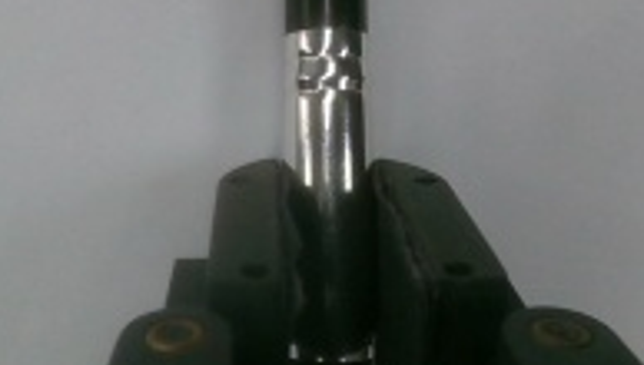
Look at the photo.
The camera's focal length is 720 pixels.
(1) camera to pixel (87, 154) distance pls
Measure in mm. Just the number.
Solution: 110
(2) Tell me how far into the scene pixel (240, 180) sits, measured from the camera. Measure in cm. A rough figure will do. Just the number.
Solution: 9
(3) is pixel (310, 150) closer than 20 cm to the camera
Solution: yes
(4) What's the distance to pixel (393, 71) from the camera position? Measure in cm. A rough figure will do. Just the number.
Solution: 12
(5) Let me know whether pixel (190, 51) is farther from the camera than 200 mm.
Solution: no
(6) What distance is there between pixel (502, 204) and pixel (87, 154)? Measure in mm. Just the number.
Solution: 68
